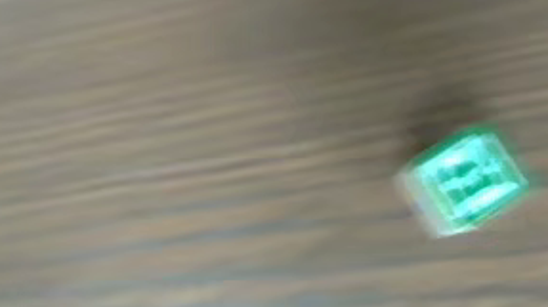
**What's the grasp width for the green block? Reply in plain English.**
Somewhere near 32 millimeters.

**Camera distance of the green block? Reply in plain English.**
Around 218 millimeters.

